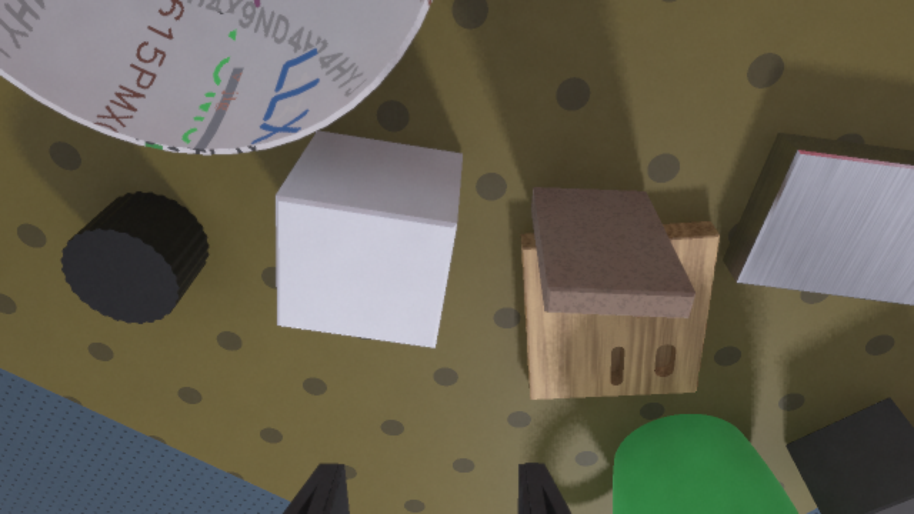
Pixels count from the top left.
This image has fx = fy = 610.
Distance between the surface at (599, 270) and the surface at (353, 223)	66 millimetres
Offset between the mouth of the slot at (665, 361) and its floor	6 millimetres
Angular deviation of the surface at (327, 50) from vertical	37°
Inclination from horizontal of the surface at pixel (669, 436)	79°
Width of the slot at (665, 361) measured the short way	7 millimetres
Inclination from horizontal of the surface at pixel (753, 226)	89°
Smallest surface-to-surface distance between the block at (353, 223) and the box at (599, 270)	25 millimetres
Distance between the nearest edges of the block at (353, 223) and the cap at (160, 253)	39 millimetres
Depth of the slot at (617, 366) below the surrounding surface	8 millimetres
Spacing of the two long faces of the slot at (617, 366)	5 millimetres
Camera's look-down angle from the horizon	57°
